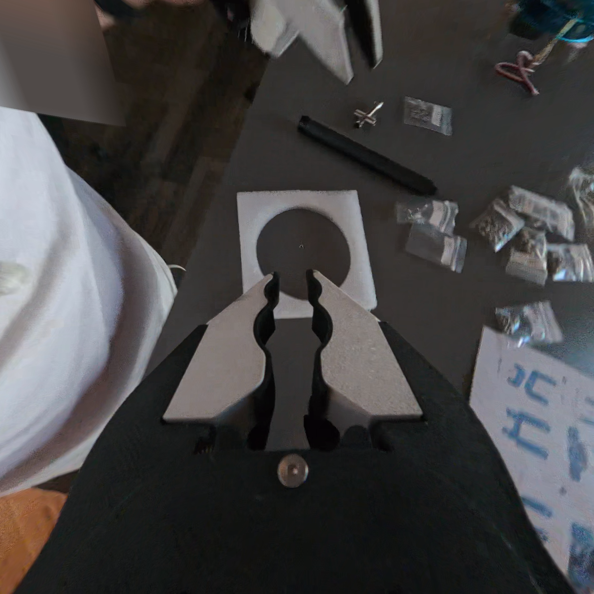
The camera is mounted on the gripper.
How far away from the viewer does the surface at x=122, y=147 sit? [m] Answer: About 1.371 m from the camera.
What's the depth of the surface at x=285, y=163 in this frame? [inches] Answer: Looks like 10.1 in.
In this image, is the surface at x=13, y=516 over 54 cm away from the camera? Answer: yes
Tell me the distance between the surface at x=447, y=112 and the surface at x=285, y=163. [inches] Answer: I get 8.6 in.
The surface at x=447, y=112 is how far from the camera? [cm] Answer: Approximately 30.5 cm.
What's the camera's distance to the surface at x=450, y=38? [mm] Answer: Looks like 336 mm.
